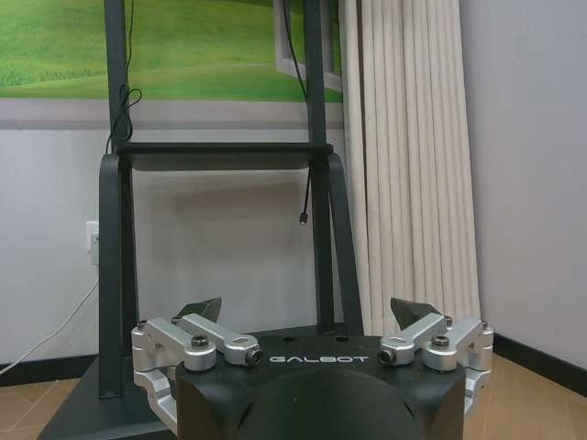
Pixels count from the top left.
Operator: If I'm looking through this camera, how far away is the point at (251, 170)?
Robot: 42.8 inches
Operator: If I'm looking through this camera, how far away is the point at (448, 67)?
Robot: 41.3 inches
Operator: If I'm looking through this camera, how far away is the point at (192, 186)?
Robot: 41.4 inches
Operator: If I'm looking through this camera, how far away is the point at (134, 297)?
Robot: 35.3 inches
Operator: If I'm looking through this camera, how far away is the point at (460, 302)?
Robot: 41.6 inches
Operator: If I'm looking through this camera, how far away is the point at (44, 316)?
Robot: 38.6 inches
